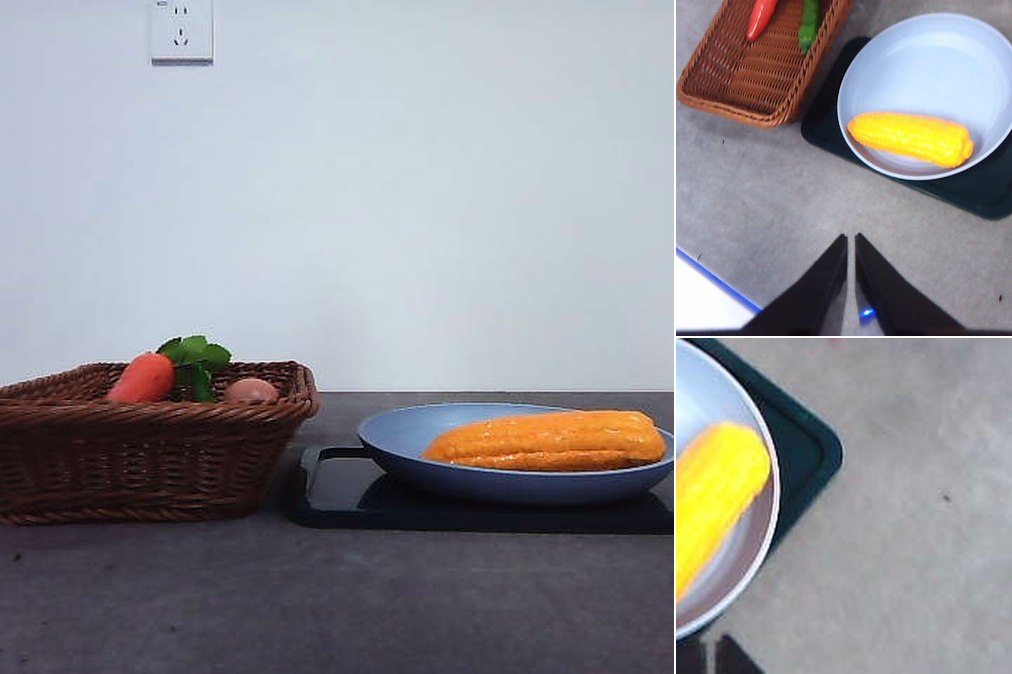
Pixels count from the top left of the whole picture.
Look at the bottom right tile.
From the lens, the spot at (884,498) is about 19.2 inches away.
From the lens, the spot at (977,539) is about 19.5 inches away.
From the lens, the spot at (912,363) is about 21.4 inches away.
